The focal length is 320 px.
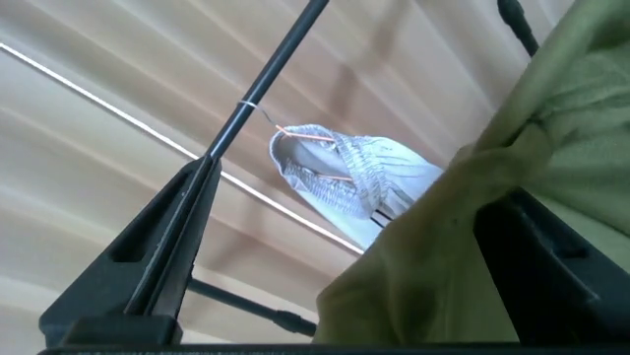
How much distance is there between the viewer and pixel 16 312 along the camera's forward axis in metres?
0.61

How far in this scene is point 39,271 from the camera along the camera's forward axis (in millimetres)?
608

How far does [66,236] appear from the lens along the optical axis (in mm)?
616

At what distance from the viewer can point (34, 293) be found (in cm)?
61.4

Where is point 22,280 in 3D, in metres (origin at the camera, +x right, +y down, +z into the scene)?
(-0.553, 0.196, 0.600)

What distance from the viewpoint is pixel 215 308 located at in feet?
2.52

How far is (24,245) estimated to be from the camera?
23.12 inches

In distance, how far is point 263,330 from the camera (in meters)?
0.86

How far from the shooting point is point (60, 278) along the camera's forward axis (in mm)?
621

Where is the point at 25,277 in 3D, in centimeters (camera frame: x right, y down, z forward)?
(-54.9, 19.1, 60.1)

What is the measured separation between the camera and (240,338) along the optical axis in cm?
85.4
